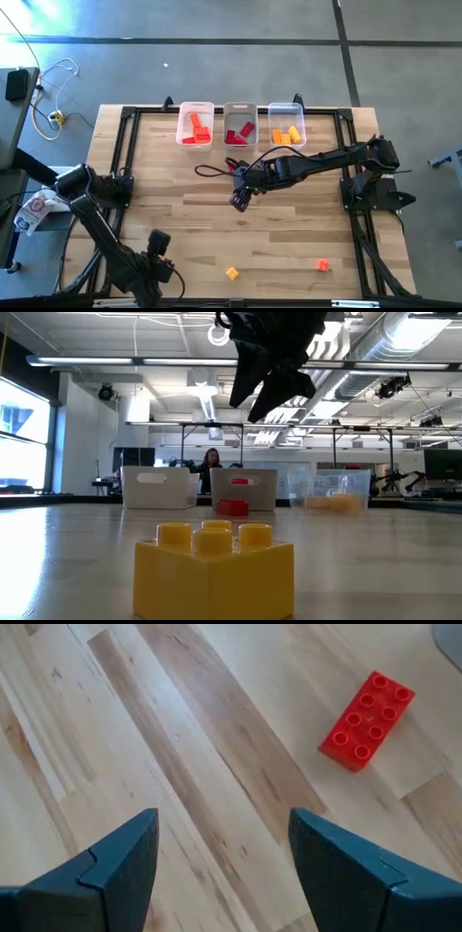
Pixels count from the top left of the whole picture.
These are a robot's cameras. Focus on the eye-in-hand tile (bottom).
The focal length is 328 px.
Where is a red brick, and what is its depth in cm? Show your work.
Position in the image: (366, 721)
Endpoints: (339, 762), (395, 680)
Apparent size = sqrt((395 - 339)**2 + (762 - 680)**2) = 99 px
Physical size ~ 6.8 cm
Depth = focal length * physical size / apparent size = 328 * 6.8 / 99 = 22.5 cm
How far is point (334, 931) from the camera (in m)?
0.08
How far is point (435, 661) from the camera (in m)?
0.24
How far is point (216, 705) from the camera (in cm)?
26.0
